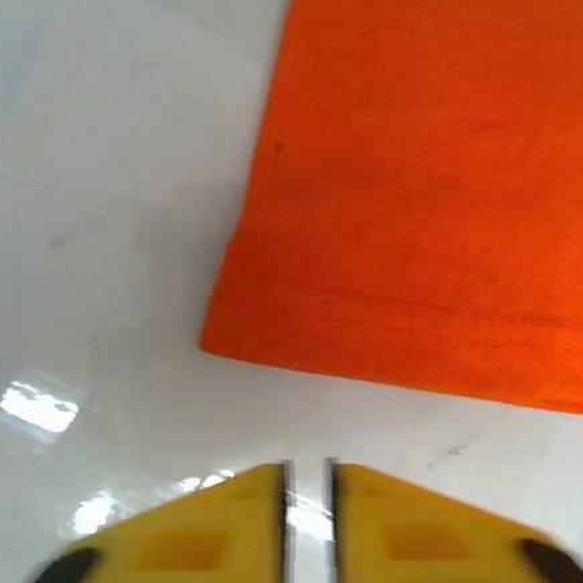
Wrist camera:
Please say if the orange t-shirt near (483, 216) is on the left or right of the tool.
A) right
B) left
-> A)
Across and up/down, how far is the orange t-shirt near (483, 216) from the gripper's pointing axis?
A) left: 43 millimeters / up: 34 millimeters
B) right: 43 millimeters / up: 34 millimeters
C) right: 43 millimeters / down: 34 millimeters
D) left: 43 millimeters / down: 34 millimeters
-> B)
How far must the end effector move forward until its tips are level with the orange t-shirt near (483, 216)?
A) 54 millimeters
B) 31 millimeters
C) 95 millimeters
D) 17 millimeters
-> A)
